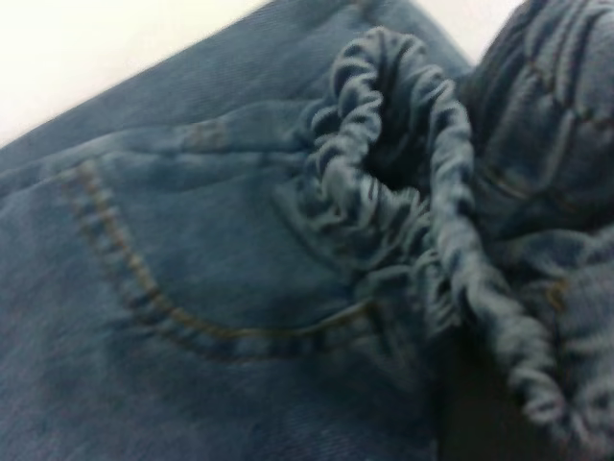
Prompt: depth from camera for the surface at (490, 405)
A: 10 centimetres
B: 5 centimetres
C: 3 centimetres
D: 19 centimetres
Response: A

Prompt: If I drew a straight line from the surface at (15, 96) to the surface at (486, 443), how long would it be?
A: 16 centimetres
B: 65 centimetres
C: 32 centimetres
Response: C

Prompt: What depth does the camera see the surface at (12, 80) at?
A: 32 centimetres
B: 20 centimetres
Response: A

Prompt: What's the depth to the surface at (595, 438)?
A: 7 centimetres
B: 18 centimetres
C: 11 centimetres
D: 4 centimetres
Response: C

